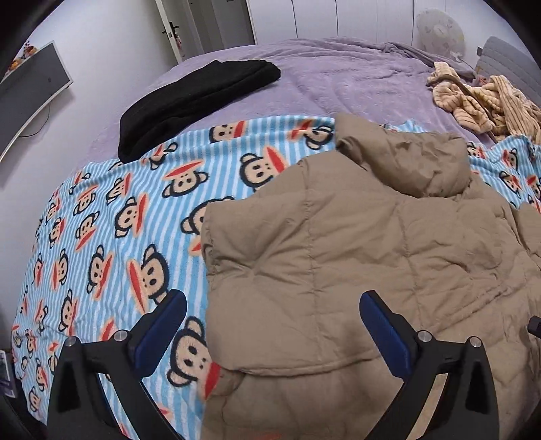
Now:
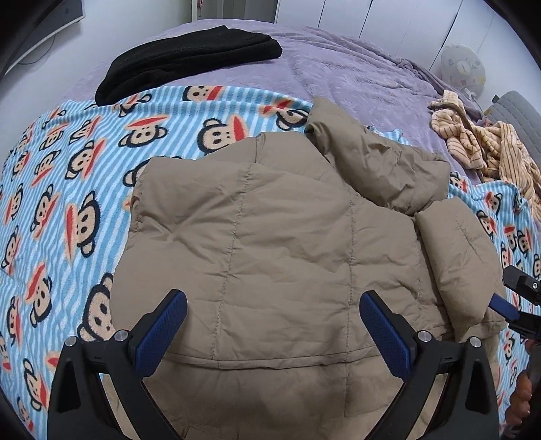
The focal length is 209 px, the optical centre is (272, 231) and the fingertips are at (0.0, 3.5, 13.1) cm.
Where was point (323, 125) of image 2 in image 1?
[352, 139]
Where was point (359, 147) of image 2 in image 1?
[388, 151]
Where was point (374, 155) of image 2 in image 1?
[401, 154]
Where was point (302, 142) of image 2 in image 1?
[339, 159]
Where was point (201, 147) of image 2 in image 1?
[247, 183]
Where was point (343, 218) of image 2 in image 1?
[393, 219]
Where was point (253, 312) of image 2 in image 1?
[344, 315]
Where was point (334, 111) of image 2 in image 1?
[358, 124]
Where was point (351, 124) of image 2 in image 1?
[375, 130]
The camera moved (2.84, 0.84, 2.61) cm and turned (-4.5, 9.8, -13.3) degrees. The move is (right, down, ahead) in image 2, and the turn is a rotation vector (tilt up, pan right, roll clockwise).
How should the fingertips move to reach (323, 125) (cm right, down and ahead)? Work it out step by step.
Match in image 1: (352, 139)
Lens distortion: too large to triangulate
Depth by eye ≈ 20.9 cm
Right of the camera ≈ 5.8 cm
Down from the camera ≈ -11.9 cm
From the fingertips = (right, down, depth) - fingertips = (5.8, -11.9, 20.9) - (0.0, 3.5, 13.1) = (5.8, -15.4, 7.8) cm
If I closed now, would that point be between the fingertips? no
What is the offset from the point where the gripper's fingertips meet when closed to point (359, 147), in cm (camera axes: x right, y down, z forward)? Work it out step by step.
Match in image 1: (388, 151)
Lens distortion: too large to triangulate
Depth by eye ≈ 20.1 cm
Right of the camera ≈ 9.5 cm
Down from the camera ≈ -9.1 cm
From the fingertips = (right, down, depth) - fingertips = (9.5, -9.1, 20.1) - (0.0, 3.5, 13.1) = (9.5, -12.6, 7.0) cm
If I closed now, would that point be between the fingertips? no
